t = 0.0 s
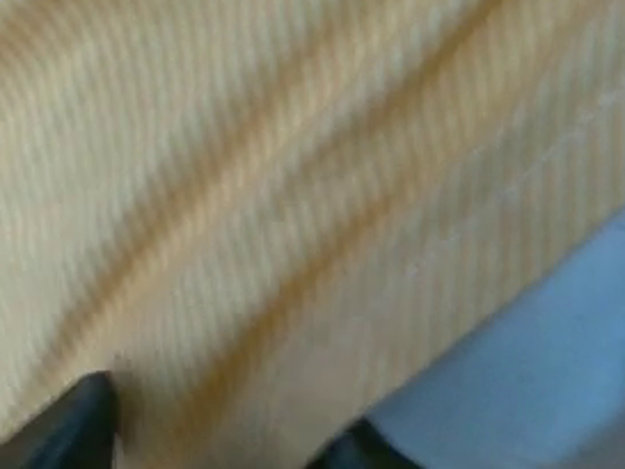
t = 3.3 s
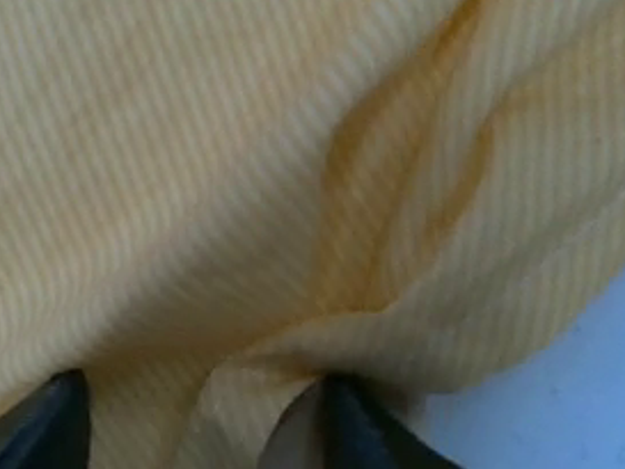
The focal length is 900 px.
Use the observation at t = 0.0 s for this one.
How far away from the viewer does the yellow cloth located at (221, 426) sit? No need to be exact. Around 13 cm.
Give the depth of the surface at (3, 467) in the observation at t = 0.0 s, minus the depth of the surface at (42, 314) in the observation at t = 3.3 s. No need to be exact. -4 cm.
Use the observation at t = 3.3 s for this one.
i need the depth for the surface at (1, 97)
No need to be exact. Around 13 cm.
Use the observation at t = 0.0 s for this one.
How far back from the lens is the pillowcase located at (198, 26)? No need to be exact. Around 13 cm.
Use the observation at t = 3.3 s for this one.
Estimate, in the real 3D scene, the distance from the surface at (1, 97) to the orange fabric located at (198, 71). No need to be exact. Around 3 cm.
